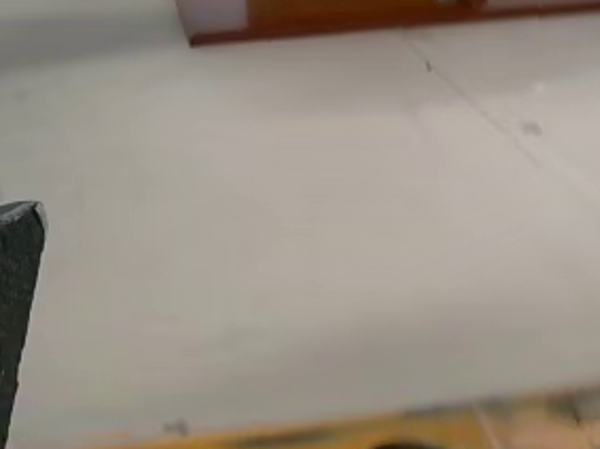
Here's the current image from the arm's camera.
**What's the spatial distance between the surface at (x=39, y=100) and the surface at (x=66, y=79)?**
Around 2.6 cm.

**Estimate how far from the lens the surface at (x=75, y=193) is.**
Roughly 37.8 cm from the viewpoint.

**Tell me the distance between the camera and the surface at (x=425, y=138).**
The surface at (x=425, y=138) sits about 42.4 cm away.

**How far apart, point to point, are the surface at (x=249, y=26) and the surface at (x=425, y=138)?**
It's about 14.2 cm.

**For this image, determine the depth of the surface at (x=552, y=11).**
Estimated at 53.3 cm.

**Need to know the nearer one: the surface at (x=66, y=79) or the surface at (x=64, y=185).**
That would be the surface at (x=64, y=185).

**Could you work out the distance between the surface at (x=75, y=193) and the surface at (x=64, y=185)?**
~0.9 cm

**Camera-to-surface at (x=39, y=100) range?**
The depth is 44.0 cm.

